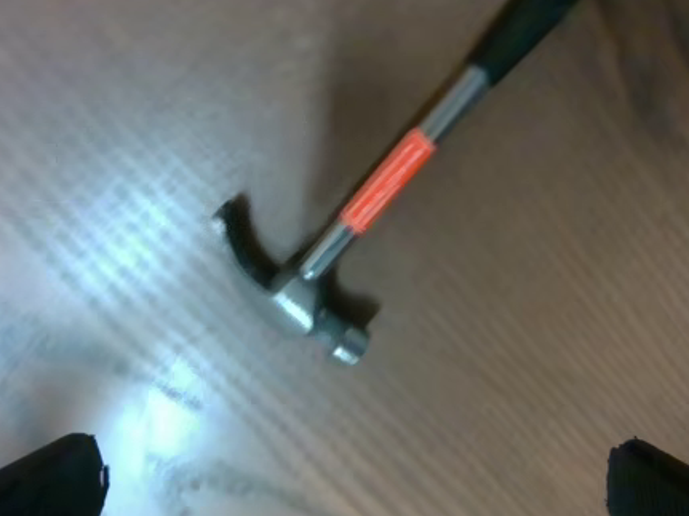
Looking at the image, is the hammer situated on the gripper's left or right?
Relative to my fingers, the hammer is on my left.
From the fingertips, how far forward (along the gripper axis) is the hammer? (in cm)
Along the tool axis, the hammer sits beyond the tool tip by 7.7 centimeters.
